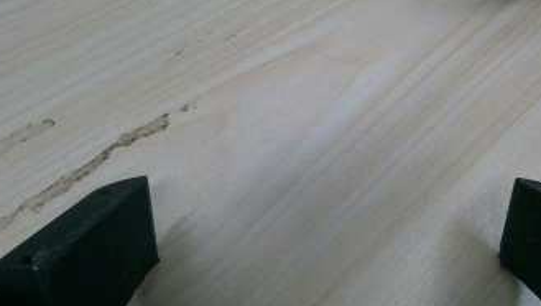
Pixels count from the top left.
Find the depth of the point at (221, 268).
A) 9.6 centimetres B) 4.7 centimetres
-> A
is the point at (122, 259) nearer to camera compared to the point at (360, 63)
A) Yes B) No
-> A
is the point at (499, 236) further away than 17 centimetres from cam
A) Yes B) No
-> B
Depth estimate for the point at (43, 142), please.
A) 11.9 centimetres B) 22.6 centimetres
-> A
What's the camera depth reading for the point at (290, 250)?
A) 4.5 centimetres B) 9.7 centimetres C) 46.1 centimetres D) 21.1 centimetres
-> B
